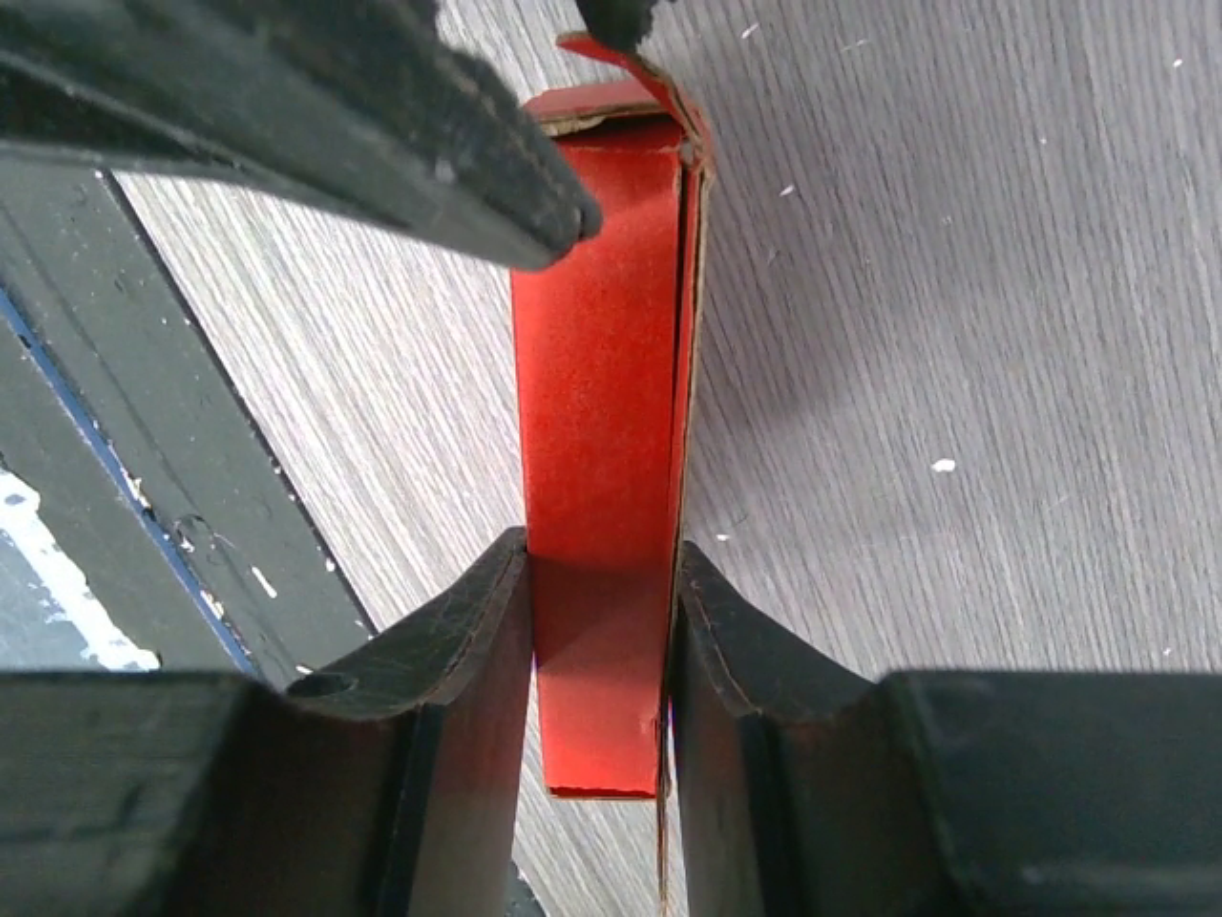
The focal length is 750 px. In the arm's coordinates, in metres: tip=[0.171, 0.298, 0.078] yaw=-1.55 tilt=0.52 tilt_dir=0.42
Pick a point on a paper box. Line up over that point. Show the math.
Paper box: pixel (604, 323)
Going straight down, the gripper lands at: (599, 548)
Gap right in the image ~ 0.007 m
Gap up in the image ~ 0.052 m
Image right, in the arm's axes = (cos(yaw), sin(yaw)) = (cos(-1.55), sin(-1.55)) = (0.021, -1.000)
Image up, in the arm's axes = (-sin(yaw), cos(yaw)) = (1.000, 0.021)
Move = gap right * image right + gap up * image up = 0.007 * (0.021, -1.000) + 0.052 * (1.000, 0.021) = (0.052, -0.006) m
New position = tip + move = (0.171, 0.298) + (0.052, -0.006) = (0.223, 0.292) m
Length of the move = sqrt(0.052**2 + (-0.006)**2) = 0.052 m
Lined up before the move (within 0.02 m)? 0.052 >= 0.02, so no
